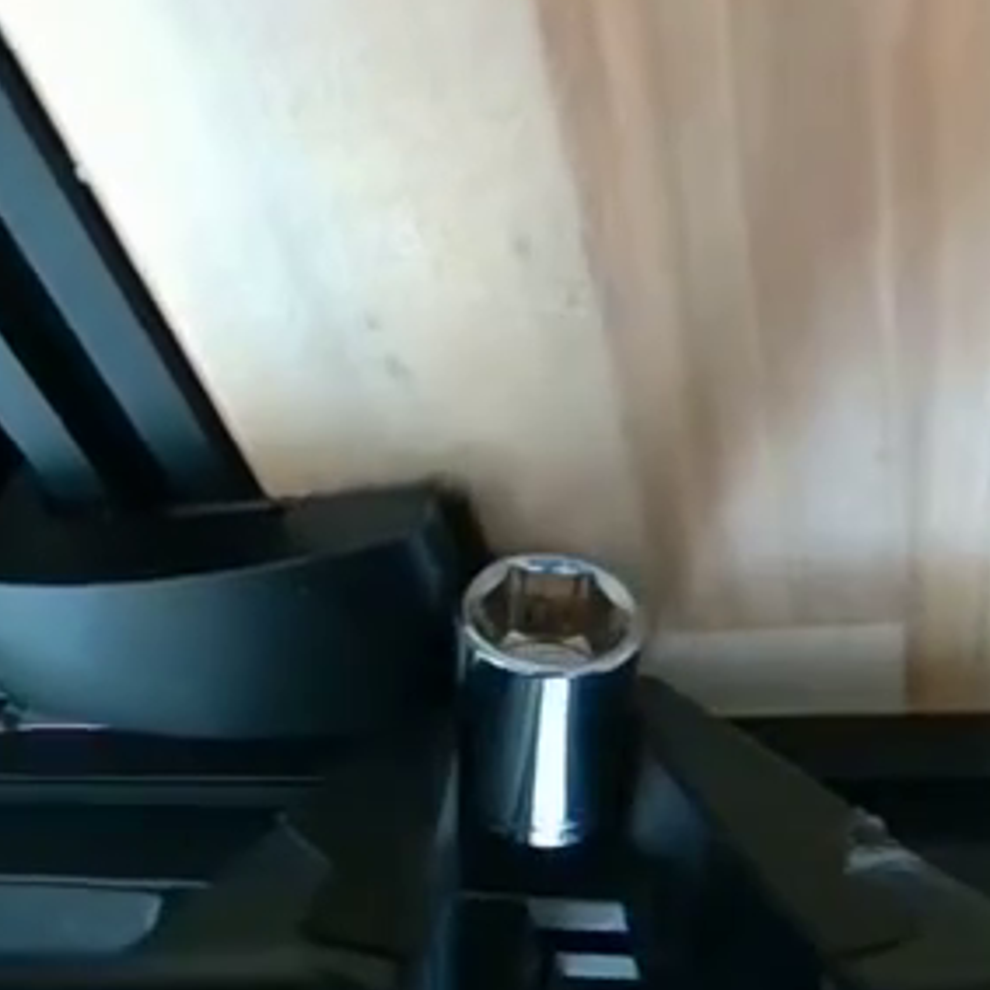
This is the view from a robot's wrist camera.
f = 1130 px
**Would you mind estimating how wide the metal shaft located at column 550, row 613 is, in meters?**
0.014 meters

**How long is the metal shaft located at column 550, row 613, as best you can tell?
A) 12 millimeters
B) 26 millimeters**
B) 26 millimeters

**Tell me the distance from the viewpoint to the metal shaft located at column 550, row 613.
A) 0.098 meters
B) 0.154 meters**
A) 0.098 meters

